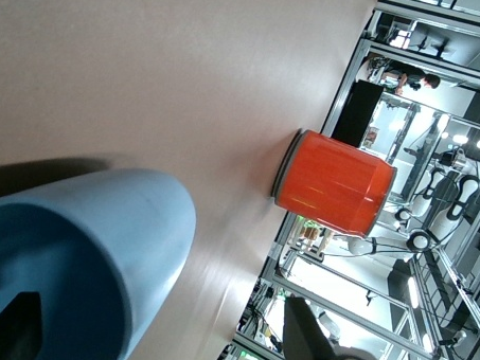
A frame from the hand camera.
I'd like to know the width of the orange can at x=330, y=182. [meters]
0.200 m
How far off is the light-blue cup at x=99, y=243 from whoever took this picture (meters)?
0.136 m
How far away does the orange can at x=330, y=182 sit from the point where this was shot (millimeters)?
791 mm
